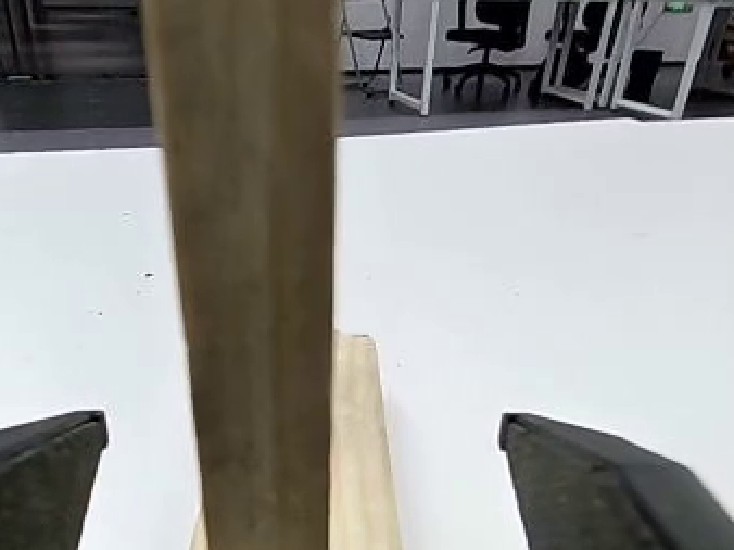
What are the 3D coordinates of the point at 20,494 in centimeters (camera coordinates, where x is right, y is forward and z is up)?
(-3.9, 6.8, -2.4)

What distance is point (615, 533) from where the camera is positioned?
6.7 centimetres

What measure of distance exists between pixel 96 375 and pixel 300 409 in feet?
0.490

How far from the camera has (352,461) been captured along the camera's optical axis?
0.129 meters

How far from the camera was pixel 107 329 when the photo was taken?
0.209 meters

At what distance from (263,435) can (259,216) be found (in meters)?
0.020

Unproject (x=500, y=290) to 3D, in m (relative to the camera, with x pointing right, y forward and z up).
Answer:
(0.049, 0.252, -0.006)

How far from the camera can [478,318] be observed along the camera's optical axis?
0.229 m

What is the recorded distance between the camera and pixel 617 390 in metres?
0.193

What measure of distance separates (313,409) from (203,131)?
2.5cm

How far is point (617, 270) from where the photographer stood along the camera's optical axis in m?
0.272

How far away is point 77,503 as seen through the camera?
83 millimetres

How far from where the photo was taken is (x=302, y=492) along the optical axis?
59mm

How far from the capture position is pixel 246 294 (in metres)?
0.051

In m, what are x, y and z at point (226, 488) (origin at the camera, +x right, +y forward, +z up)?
(-0.013, 0.058, -0.019)

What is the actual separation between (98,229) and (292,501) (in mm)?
259
